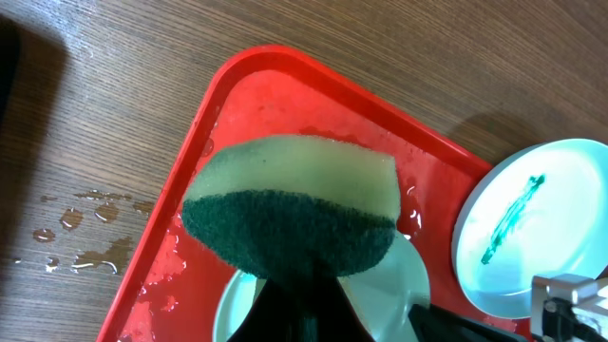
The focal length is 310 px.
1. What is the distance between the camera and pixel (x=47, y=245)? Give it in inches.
8.0 in
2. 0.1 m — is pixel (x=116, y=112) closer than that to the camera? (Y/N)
N
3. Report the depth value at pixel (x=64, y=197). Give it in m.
0.202 m
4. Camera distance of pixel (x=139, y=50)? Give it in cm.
20.0 cm
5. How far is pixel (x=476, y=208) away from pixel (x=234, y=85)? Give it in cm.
23.2 cm
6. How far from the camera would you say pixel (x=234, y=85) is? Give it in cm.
21.6 cm
